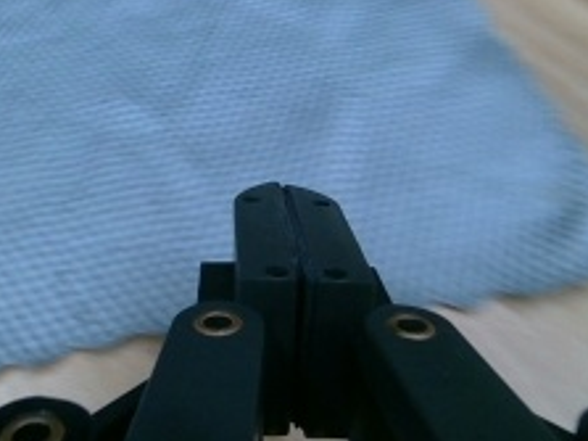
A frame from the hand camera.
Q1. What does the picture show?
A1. A dark gripper with two fingers points toward a light blue textured cloth lying on a pale, wood-toned surface.

Q2. Check which of the cloth located at (72, 122) and the spot at pixel (280, 429) is farther from the camera.
A2. the cloth located at (72, 122)

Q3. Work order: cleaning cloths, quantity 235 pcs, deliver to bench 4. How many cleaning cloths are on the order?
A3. The order lists 235 pcs of cleaning cloths.

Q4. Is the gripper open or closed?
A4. The gripper is closed.

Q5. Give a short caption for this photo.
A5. A robot gripper above a blue textured cloth on a pale surface.

Q6. Identify the one closer to the camera: the spot at pixel (193, 378) or the spot at pixel (584, 27).
A6. the spot at pixel (193, 378)

Q7. Of the spot at pixel (441, 252) and the spot at pixel (528, 75), which is a longer way from the camera?
A7. the spot at pixel (528, 75)

